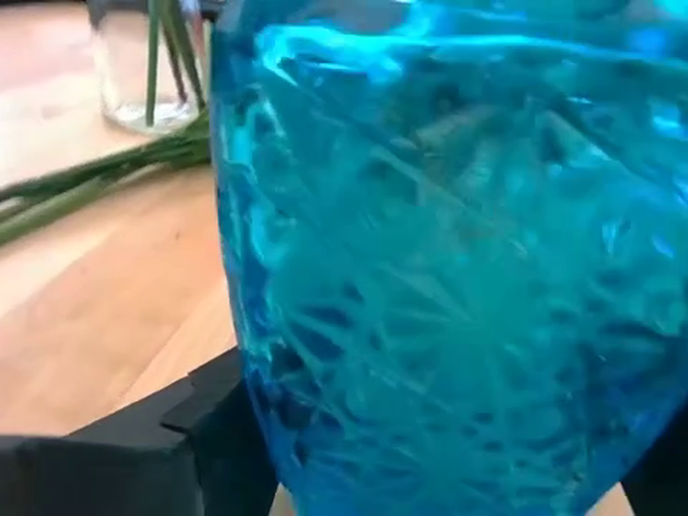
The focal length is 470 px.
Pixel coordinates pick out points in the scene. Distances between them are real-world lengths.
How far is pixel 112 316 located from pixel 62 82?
9.91 inches

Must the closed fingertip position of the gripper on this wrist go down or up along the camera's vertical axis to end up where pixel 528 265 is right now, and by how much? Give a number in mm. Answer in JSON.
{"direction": "up", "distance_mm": 19}

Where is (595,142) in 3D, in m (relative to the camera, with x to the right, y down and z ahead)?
(0.028, -0.013, 0.048)

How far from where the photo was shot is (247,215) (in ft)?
0.20

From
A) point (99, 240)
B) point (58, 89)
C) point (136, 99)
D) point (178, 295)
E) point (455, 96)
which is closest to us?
point (455, 96)

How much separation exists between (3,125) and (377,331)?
284 mm

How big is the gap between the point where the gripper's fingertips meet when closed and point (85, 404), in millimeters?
92

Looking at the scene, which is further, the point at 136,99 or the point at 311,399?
the point at 136,99

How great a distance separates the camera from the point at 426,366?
0.06 metres

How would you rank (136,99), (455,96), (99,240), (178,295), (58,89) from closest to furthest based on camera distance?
(455,96) → (178,295) → (99,240) → (136,99) → (58,89)

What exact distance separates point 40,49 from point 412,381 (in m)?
0.45

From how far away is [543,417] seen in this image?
0.06m

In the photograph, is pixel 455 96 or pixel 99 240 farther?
pixel 99 240

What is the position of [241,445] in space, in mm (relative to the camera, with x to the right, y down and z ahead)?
(-16, 29, 74)

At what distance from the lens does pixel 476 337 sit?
59 mm

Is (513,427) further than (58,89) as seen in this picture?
No

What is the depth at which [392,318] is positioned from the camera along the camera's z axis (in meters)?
0.06

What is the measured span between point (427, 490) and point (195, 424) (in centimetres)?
3.7

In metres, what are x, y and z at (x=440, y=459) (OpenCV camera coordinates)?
(0.015, 0.030, 0.068)

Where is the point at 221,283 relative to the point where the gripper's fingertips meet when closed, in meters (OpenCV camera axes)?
(-0.065, -0.011, 0.065)

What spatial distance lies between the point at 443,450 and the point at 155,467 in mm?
39

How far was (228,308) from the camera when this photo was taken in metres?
0.16

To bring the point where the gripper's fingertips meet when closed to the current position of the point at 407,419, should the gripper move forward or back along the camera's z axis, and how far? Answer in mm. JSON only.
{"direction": "back", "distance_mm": 41}

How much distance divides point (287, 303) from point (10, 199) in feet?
0.59

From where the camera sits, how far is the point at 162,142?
239 millimetres

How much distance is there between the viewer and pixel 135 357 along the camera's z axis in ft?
0.46

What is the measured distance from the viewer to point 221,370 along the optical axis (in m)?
0.08
